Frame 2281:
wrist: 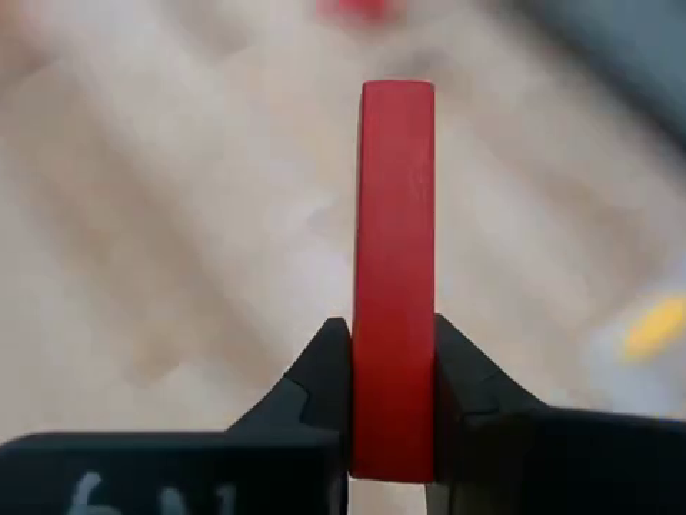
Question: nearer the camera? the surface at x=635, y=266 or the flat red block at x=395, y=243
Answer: flat red block at x=395, y=243

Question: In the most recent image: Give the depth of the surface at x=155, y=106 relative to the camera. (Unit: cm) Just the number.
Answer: 36

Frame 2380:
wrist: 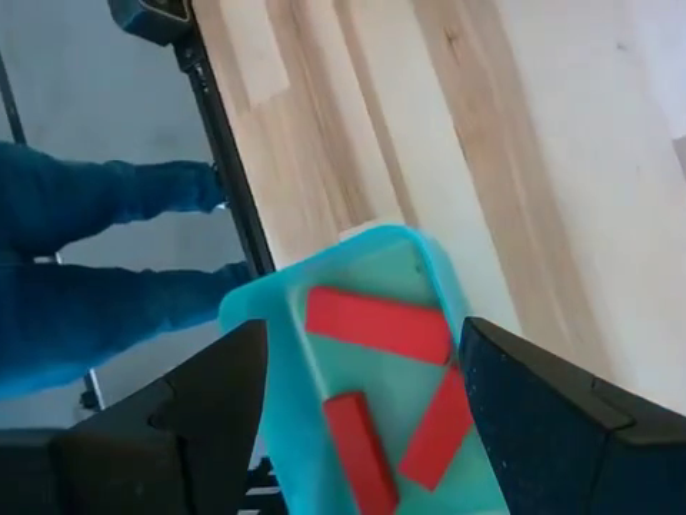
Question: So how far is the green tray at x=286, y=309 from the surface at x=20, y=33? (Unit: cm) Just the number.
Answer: 209

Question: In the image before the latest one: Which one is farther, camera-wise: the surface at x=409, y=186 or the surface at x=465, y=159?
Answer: surface at x=465, y=159

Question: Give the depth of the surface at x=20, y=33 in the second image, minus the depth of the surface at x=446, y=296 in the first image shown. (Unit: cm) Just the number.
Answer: 141

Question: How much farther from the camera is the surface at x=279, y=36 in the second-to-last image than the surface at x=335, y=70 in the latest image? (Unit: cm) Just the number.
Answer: 10

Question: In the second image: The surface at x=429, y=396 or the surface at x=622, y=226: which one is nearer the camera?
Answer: surface at x=622, y=226

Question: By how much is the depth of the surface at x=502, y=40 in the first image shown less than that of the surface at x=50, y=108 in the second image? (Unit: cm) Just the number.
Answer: 131

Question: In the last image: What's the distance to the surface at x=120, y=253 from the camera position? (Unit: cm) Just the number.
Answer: 154

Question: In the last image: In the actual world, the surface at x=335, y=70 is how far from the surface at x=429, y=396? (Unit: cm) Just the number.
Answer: 21

